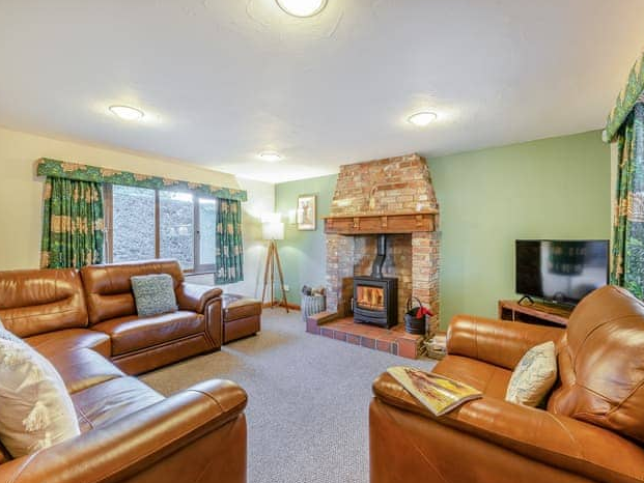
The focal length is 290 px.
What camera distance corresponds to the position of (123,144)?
3348 millimetres

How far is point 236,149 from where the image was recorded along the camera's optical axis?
3535 millimetres

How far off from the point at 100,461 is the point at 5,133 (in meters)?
3.72

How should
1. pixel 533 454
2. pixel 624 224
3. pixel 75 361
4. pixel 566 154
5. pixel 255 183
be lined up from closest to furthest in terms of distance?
1. pixel 533 454
2. pixel 75 361
3. pixel 624 224
4. pixel 566 154
5. pixel 255 183

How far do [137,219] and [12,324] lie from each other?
1844 mm

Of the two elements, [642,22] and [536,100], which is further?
[536,100]

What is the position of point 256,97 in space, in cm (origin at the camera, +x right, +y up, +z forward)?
(-50, 110, 223)

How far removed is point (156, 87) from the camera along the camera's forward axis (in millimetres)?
2079

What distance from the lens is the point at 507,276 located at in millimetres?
3366

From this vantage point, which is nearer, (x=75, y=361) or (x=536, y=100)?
(x=75, y=361)

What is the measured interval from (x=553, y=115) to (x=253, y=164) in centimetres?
342

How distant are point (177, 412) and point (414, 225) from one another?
317cm

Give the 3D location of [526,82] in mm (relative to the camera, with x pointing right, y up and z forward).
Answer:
(1386, 1082, 1990)

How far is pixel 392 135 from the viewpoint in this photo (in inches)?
119

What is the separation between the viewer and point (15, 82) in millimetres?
2017

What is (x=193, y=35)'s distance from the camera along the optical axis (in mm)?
1550

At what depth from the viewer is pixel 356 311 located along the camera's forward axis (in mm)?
4014

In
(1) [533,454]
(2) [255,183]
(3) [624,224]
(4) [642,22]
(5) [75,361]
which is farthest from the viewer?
(2) [255,183]

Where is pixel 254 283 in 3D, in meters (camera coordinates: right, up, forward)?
(-1.22, -0.75, 5.28)

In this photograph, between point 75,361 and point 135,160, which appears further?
point 135,160

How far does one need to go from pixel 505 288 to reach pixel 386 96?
2.58 meters

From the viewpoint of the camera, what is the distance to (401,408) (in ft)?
3.78

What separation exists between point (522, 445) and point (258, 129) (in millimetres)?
2886
